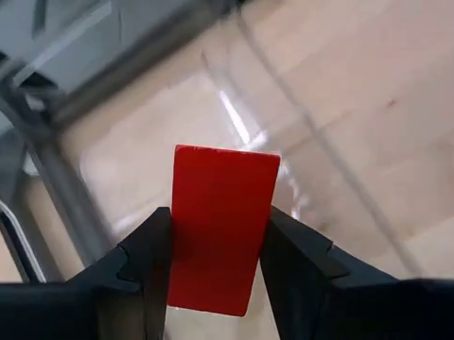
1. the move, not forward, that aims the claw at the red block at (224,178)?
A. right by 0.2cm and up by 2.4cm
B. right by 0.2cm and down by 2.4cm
A
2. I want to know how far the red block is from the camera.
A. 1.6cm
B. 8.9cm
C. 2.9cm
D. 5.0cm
B
